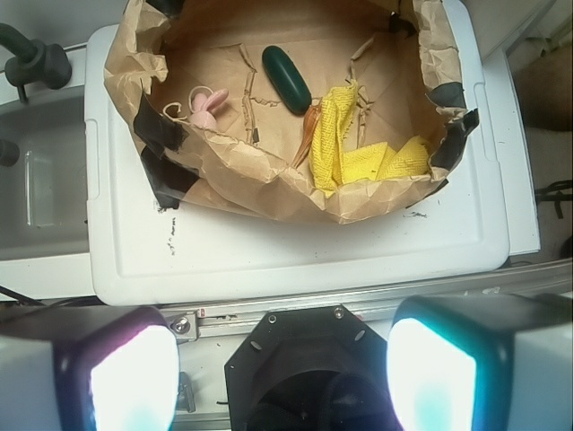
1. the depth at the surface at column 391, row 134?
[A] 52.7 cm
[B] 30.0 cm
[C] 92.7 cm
B
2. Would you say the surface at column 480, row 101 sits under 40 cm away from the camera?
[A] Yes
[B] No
A
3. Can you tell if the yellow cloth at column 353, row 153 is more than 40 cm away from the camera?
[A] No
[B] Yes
A
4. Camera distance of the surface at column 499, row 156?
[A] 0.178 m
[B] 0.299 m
B
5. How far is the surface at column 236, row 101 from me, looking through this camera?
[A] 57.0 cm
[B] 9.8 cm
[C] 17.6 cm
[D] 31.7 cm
D
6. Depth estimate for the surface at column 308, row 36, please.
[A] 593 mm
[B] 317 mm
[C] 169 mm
B
